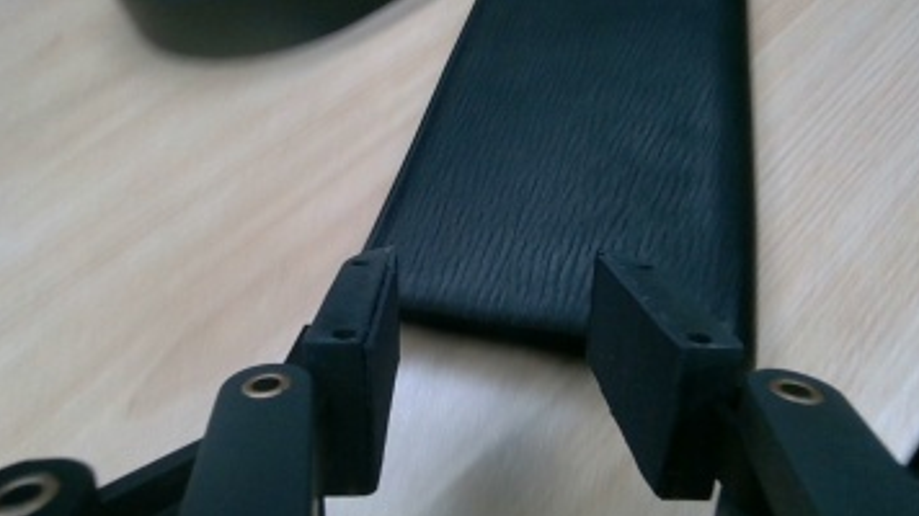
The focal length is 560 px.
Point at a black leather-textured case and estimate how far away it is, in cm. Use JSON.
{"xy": [579, 153], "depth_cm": 15.6}
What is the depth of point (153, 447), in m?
0.142
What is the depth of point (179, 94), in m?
0.233
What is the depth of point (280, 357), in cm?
15.2
